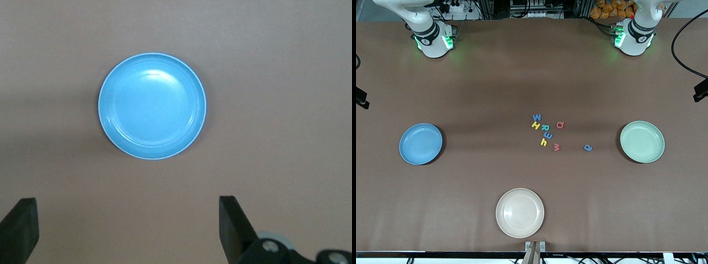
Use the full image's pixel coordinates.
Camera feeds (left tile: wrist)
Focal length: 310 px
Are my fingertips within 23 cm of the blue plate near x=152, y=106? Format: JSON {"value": false}
